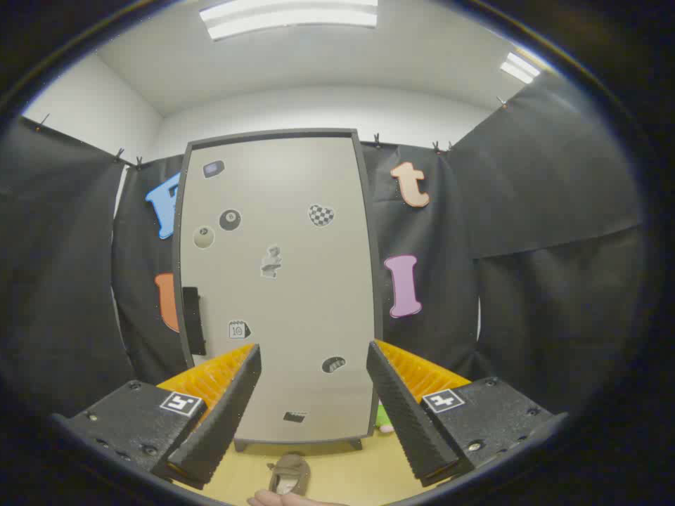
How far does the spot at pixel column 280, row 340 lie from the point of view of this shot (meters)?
Looks like 0.382 meters.

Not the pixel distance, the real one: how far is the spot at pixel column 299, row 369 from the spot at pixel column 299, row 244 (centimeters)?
~27.7 centimeters

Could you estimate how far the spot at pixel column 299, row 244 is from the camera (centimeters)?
It's roughly 41.3 centimeters from the lens.

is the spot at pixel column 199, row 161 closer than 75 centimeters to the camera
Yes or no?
Yes

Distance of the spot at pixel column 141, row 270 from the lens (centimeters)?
Approximately 74.8 centimeters.

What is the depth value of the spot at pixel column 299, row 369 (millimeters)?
Around 378 millimeters.

